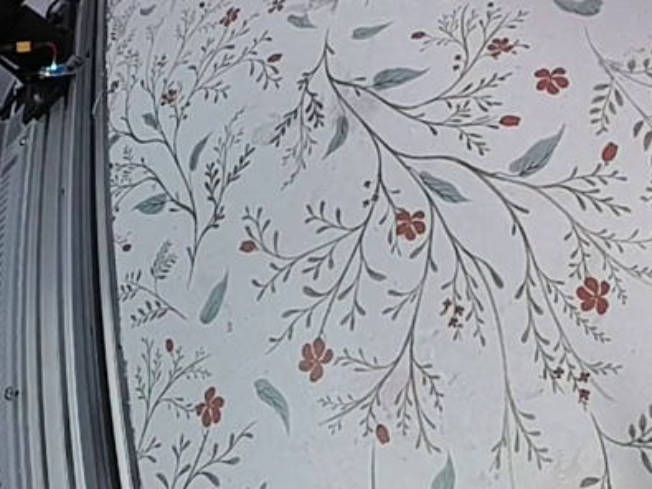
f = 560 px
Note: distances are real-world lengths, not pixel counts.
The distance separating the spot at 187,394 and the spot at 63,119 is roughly 33.5 centimeters.
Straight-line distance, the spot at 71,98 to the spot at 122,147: 14.8 centimeters.
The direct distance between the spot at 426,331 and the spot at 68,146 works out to 37.4 centimeters.
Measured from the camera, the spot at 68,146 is 45.7 centimeters away.
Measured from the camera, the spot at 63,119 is 48.4 centimeters away.
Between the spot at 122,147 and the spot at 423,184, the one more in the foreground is the spot at 423,184.
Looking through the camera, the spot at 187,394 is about 27.7 centimeters away.
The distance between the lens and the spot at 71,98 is 49.4 centimeters.
